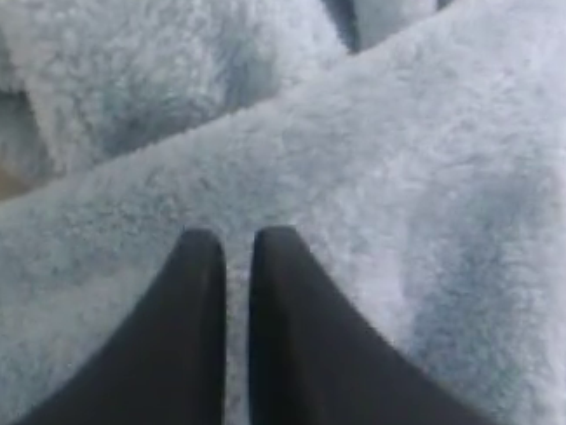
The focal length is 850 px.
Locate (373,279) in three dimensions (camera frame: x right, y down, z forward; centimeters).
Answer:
(1.8, 1.3, 17.1)

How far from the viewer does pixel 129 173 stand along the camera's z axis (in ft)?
0.493

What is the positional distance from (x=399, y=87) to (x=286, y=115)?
1.08 inches

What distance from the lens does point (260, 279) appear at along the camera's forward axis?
103 mm

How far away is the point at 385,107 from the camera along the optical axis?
16.8 centimetres

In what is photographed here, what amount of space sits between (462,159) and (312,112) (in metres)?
0.040

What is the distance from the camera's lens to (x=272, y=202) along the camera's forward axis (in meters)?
0.156

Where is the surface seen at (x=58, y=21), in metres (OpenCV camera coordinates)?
(-0.037, -0.031, 0.137)

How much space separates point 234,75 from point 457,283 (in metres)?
0.066

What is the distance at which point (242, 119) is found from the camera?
15.4 cm

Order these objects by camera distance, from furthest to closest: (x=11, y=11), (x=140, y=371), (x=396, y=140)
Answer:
1. (x=396, y=140)
2. (x=11, y=11)
3. (x=140, y=371)

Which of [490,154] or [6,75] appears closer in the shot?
[6,75]

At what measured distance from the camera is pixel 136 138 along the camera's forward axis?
15.0cm

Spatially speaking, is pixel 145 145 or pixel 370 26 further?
pixel 370 26

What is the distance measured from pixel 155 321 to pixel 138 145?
0.218 feet

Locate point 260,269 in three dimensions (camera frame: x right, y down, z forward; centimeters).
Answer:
(-0.3, 0.7, 10.4)

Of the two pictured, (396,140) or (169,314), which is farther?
(396,140)

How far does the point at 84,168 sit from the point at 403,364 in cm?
8.4

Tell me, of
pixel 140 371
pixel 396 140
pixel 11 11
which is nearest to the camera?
pixel 140 371

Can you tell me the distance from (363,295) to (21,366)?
64 millimetres

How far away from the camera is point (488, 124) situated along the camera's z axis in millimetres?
184

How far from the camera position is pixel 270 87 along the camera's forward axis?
15.9cm

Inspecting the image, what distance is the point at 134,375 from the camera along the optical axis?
8.0 centimetres
